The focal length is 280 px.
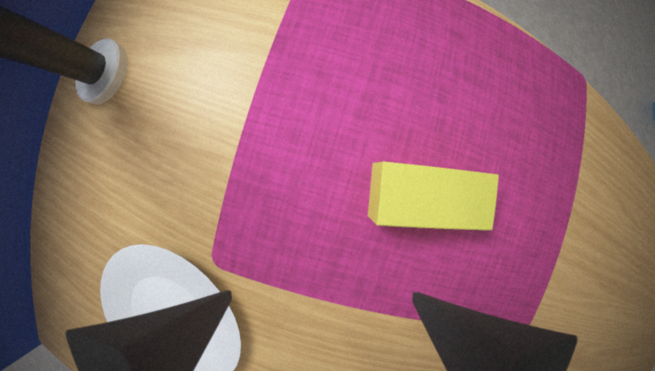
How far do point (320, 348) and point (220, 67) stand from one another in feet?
1.145

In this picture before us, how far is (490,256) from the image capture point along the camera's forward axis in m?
0.297

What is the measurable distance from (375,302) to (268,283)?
0.123m

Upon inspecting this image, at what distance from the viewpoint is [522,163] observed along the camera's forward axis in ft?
0.957

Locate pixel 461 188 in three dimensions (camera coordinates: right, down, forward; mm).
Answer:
(125, 3, 239)

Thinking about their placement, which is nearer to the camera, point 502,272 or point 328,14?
point 328,14

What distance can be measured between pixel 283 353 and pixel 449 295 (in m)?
0.216

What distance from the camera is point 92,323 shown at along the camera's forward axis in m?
0.291

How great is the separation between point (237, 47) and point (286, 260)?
0.244m

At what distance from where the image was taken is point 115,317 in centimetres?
27.7

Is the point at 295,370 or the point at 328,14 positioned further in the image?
the point at 295,370

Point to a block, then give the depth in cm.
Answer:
(432,197), 23.8 cm

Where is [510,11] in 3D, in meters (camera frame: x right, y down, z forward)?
(0.966, -0.908, 1.037)

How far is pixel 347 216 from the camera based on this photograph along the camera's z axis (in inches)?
11.41

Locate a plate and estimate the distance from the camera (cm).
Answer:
(164, 287), 28.6 cm

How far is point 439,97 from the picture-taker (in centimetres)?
28.5

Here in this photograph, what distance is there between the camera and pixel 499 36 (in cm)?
28.2

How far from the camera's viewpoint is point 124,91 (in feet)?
0.903
